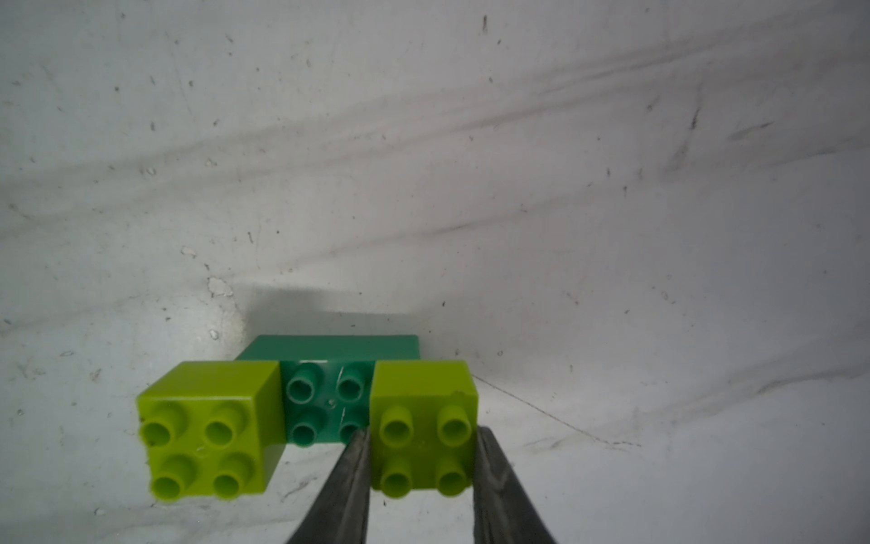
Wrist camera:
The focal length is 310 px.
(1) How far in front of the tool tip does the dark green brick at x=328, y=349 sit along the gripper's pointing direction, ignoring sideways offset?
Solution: 2.1 centimetres
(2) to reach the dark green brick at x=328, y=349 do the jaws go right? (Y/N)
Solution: N
